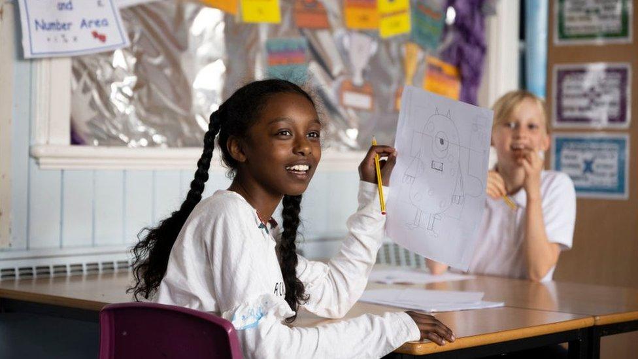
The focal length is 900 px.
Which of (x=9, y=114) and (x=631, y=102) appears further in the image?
(x=631, y=102)

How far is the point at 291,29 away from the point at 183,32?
0.45 meters

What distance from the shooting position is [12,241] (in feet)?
7.39

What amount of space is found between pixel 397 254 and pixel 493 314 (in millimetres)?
1531

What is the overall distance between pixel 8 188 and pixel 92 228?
263mm

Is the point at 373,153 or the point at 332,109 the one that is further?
the point at 332,109

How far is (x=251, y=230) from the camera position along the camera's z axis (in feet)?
4.79

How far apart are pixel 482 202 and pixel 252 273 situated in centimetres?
62

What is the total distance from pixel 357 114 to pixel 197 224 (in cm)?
186

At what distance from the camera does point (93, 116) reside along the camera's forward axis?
2.44 meters

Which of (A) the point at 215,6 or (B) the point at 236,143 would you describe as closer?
(B) the point at 236,143

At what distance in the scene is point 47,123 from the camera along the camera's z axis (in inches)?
90.6

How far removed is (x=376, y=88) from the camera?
3346mm

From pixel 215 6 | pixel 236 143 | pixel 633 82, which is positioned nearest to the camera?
pixel 236 143

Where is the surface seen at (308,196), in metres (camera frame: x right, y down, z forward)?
(-0.03, 0.06, 3.00)

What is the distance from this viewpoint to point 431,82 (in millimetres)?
3582

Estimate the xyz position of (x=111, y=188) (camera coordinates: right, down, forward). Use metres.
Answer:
(-0.57, 0.02, 2.45)

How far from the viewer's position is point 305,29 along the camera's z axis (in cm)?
303

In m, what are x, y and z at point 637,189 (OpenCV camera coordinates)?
(1.33, 0.04, 3.75)

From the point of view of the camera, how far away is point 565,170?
155 inches

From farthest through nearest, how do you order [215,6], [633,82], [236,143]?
[633,82], [215,6], [236,143]

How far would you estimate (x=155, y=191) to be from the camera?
101 inches

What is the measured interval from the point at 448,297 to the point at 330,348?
644 millimetres
